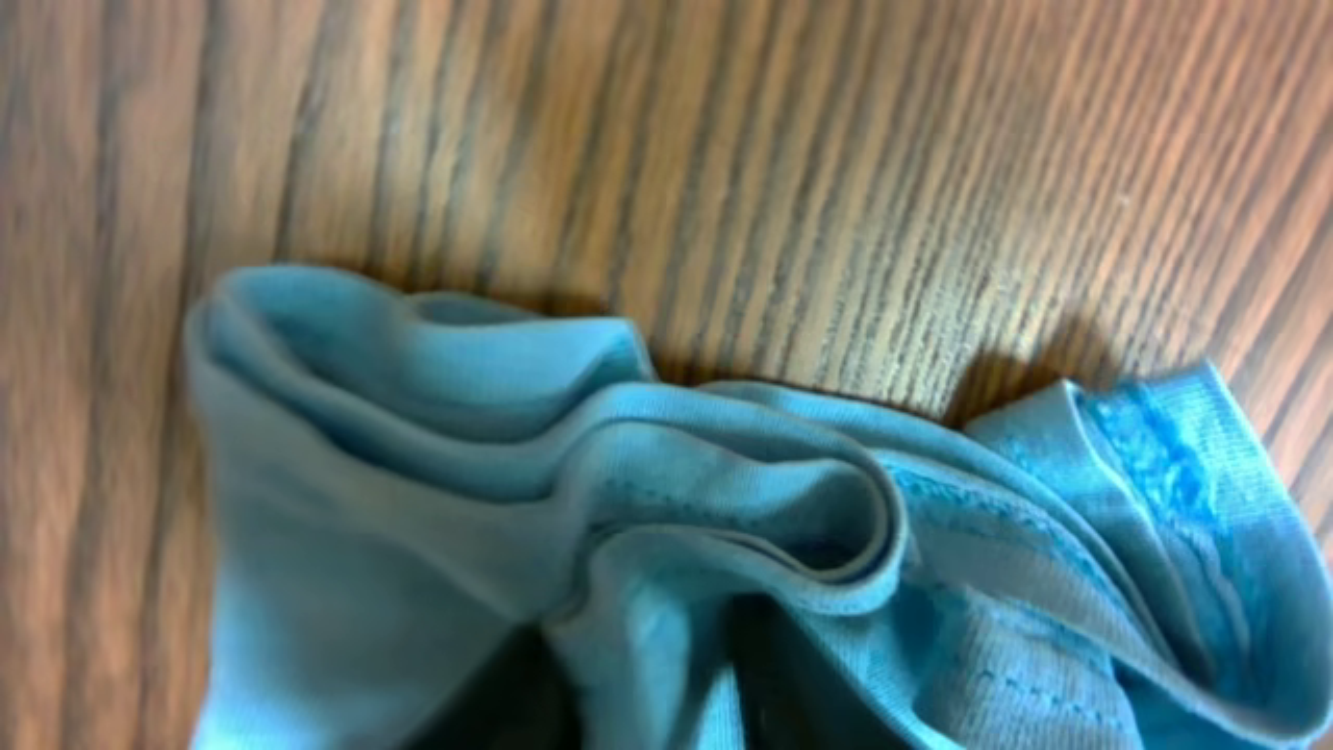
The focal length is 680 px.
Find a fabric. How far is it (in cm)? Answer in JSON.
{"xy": [1044, 576], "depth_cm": 8.5}
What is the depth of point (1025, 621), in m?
0.082
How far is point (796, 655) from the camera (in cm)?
7.0
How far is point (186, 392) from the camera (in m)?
0.087
